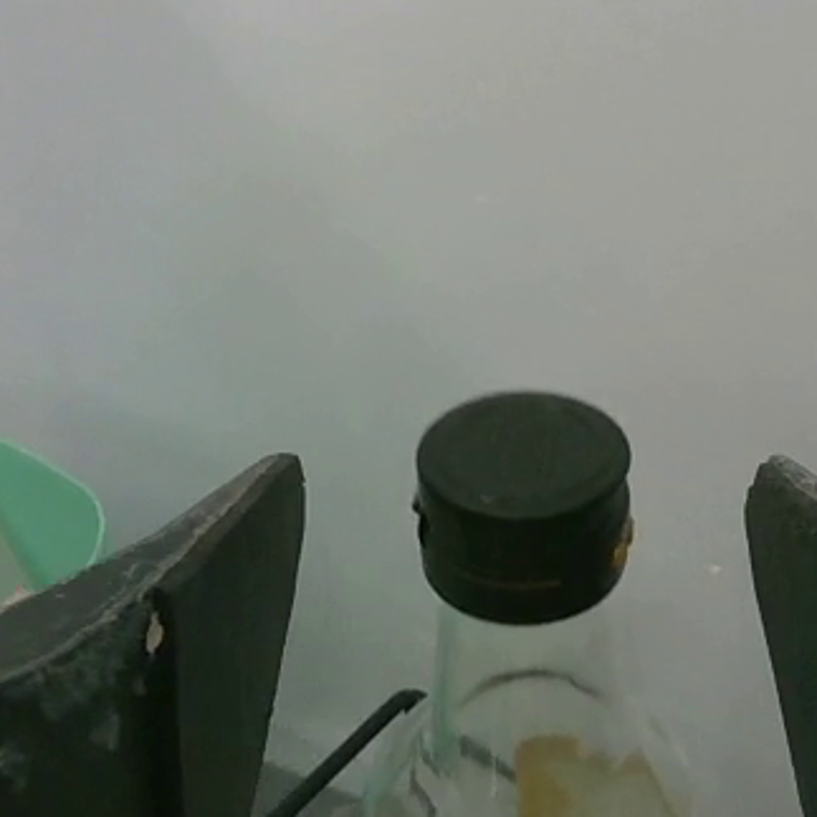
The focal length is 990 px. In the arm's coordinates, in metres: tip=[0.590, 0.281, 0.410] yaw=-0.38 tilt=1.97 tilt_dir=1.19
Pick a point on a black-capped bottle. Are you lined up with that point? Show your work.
Black-capped bottle: at (527, 810)
Where the gripper would land if lowered vertically: (522, 484)
Gap right in the picture ≈ 0.001 m
Gap up in the picture ≈ -0.015 m
Picture right, in the arm's axes = (cos(yaw), sin(yaw)) = (cos(-0.38), sin(-0.38)) = (0.929, -0.371)
Picture up, in the arm's axes = (-sin(yaw), cos(yaw)) = (0.371, 0.929)
Move = gap right × picture right + gap up × picture up = 0.001 × (0.929, -0.371) + (-0.015) × (0.371, 0.929) = (-0.005, -0.014) m
Goal = tip + move = (0.590, 0.281) + (-0.005, -0.014) = (0.585, 0.267) m
Distance to move = √((-0.005)² + (-0.014)²) = 0.015 m
Lined up (within 0.02 m)? 0.015 < 0.02, so yes
